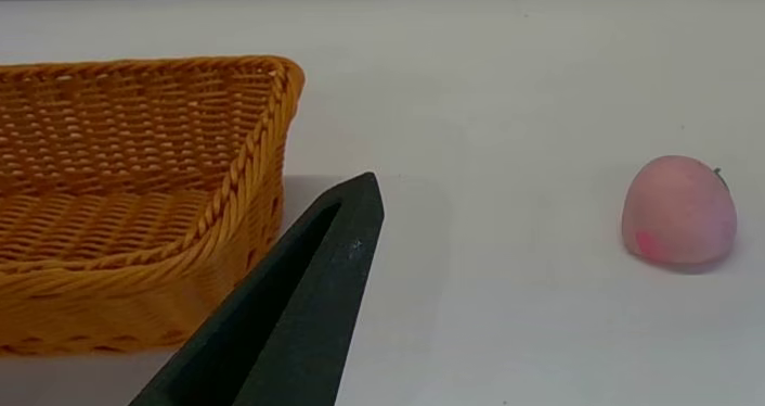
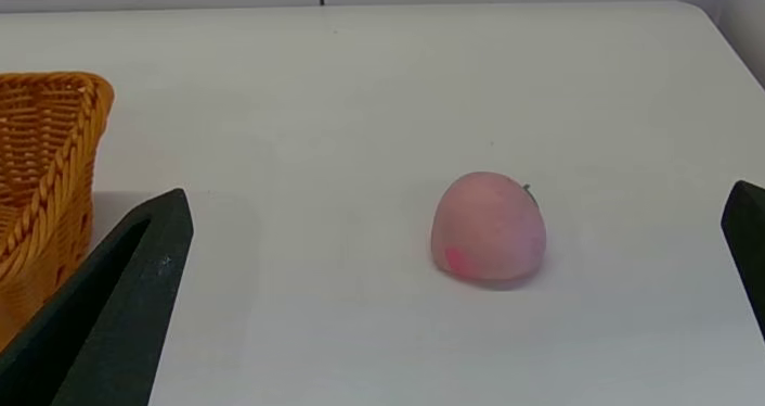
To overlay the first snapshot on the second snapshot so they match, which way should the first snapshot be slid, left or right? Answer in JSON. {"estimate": "left"}
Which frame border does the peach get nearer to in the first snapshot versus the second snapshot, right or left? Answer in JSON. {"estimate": "right"}
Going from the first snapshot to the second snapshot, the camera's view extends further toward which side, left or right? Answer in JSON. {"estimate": "right"}
